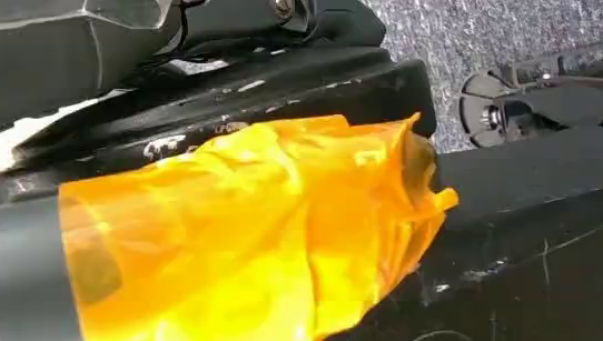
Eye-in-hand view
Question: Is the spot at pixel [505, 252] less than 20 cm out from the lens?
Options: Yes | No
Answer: Yes

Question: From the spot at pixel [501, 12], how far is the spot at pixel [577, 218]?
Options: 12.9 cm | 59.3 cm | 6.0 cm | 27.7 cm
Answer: 59.3 cm

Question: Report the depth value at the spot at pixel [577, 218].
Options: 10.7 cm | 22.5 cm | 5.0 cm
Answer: 10.7 cm

